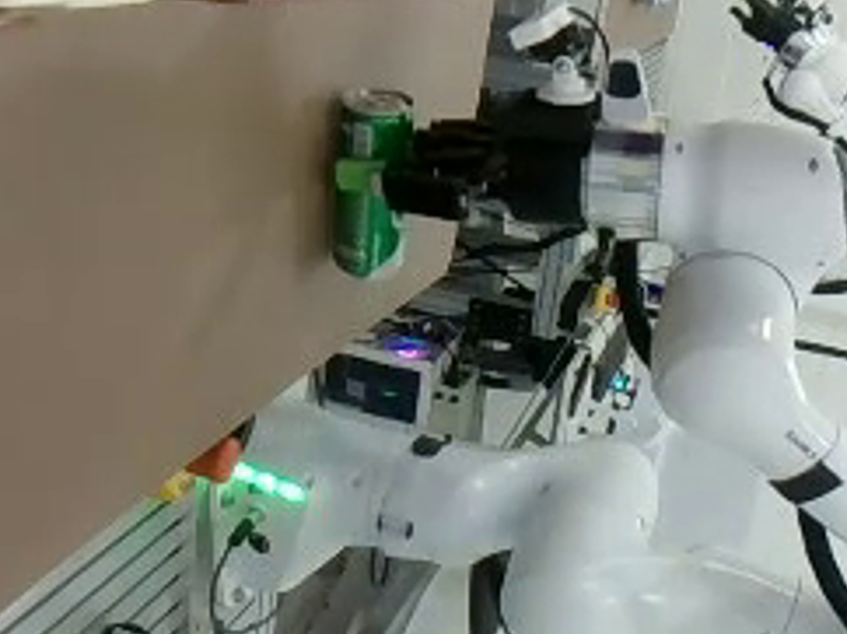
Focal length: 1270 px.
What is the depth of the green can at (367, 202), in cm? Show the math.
Real size: about 13.9 cm
Edges: (361, 275), (379, 87)
Apparent size = sqrt((379 - 361)^2 + (275 - 87)^2) = 189 px
Depth = focal length * real size / apparent size = 1270 * 13.9 / 189 = 93.4 cm
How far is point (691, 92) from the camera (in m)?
4.126
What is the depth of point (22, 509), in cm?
60.6
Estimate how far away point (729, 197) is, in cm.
80.1
